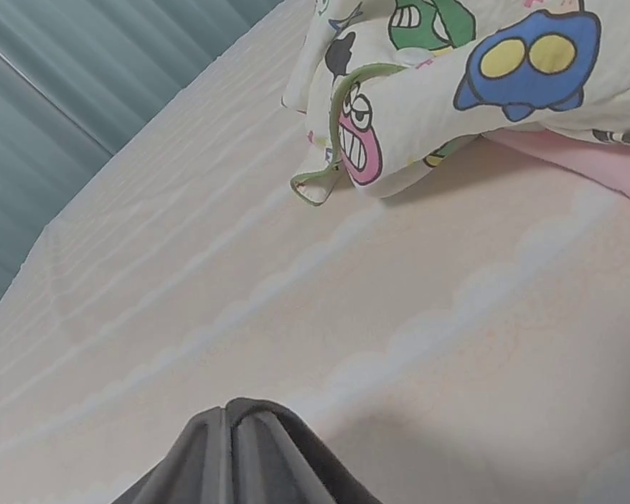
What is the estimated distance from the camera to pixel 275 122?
1.183ft

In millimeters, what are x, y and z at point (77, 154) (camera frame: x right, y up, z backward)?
(-1001, 412, -1342)

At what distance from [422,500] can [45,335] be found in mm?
473

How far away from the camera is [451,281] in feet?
0.488

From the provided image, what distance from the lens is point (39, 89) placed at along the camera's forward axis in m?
1.129

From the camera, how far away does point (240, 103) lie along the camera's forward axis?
488 mm

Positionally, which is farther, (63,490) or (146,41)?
(146,41)

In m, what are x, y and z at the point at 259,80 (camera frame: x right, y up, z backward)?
(-0.074, 0.251, -0.510)

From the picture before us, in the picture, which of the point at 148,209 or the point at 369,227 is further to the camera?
the point at 148,209

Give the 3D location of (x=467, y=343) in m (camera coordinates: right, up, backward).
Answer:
(0.054, -0.032, -0.131)

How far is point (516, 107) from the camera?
0.374ft

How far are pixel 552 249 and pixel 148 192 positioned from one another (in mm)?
506

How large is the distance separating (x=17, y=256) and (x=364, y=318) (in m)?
2.091

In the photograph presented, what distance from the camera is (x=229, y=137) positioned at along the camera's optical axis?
41.8cm

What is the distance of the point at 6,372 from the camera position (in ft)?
1.328

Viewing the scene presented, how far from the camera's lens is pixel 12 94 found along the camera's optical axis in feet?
3.622

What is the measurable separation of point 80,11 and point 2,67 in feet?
1.366

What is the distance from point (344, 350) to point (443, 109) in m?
0.101

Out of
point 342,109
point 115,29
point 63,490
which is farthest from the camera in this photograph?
point 115,29

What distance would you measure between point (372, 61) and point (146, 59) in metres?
1.409

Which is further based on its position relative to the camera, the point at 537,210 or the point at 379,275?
the point at 379,275

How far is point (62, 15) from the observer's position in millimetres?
1006

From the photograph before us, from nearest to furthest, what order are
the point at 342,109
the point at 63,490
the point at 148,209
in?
the point at 342,109
the point at 63,490
the point at 148,209
